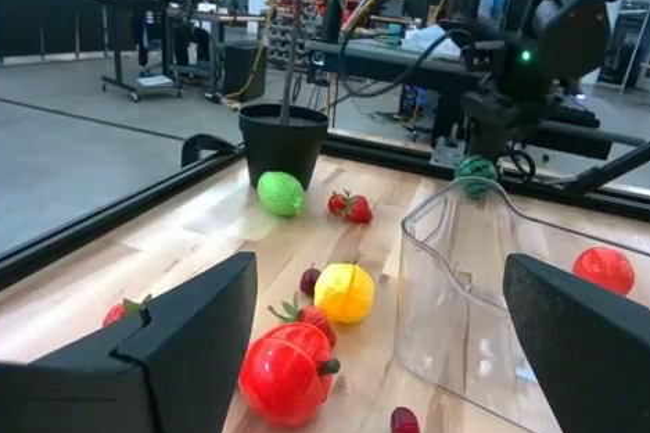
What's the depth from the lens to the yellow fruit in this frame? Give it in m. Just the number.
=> 0.36
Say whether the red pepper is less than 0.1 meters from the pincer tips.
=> no
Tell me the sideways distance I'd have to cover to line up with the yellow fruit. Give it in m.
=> 0.01 to the left
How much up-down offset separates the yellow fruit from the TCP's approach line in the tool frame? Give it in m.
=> 0.14 down
